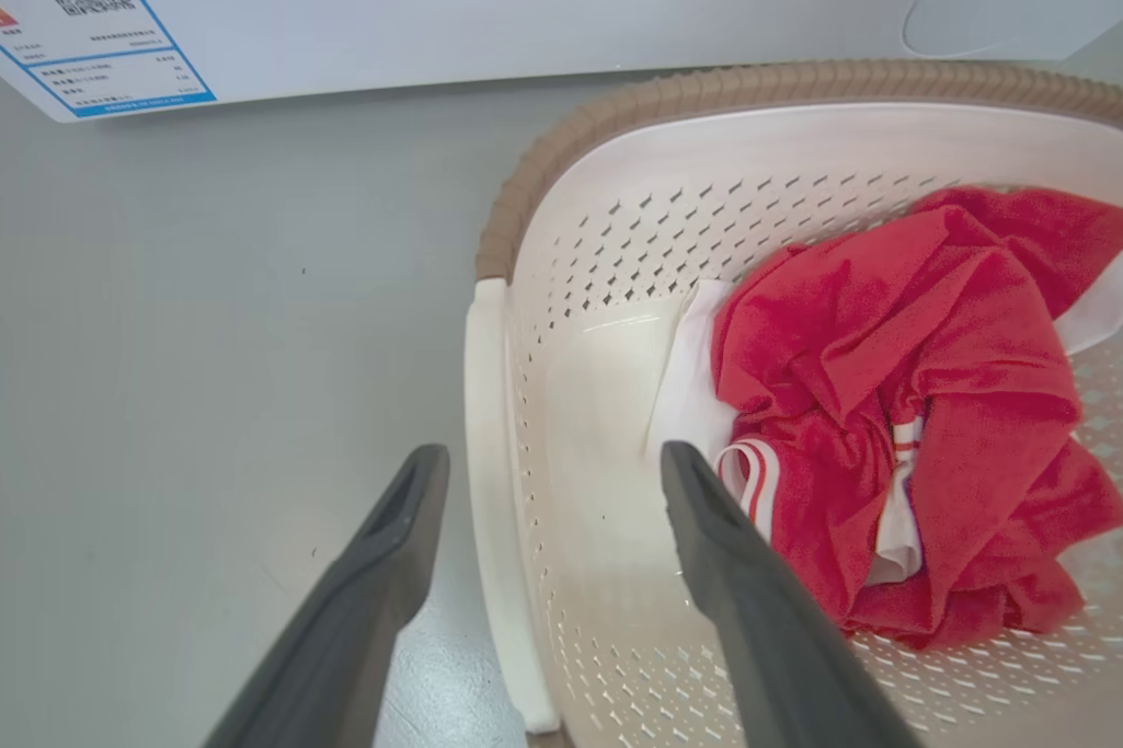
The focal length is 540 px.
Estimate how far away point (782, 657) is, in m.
0.064
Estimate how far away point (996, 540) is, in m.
0.211
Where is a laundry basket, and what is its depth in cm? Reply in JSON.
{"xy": [719, 165], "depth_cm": 19.9}
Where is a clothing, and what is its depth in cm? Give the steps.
Position in the image: (898, 332)
Edges: (889, 635), (957, 188)
Size in the image = sqrt((957 - 889)^2 + (635 - 188)^2) = 452 px
True size ≈ 20.0 cm
Distance = focal length * true size / size in the image = 540 * 20.0 / 452 = 23.9 cm
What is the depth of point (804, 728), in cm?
5.7
